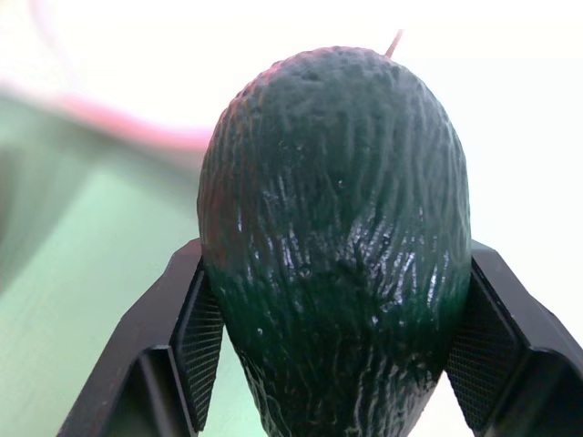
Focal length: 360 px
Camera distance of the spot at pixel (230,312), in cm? 6.6 centimeters
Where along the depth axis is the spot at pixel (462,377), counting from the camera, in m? 0.073 meters
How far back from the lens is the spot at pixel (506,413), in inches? 2.4 inches
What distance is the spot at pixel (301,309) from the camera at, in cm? 5.8 centimeters
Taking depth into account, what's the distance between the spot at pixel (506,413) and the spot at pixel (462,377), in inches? 0.5 inches
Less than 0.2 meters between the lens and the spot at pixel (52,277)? yep
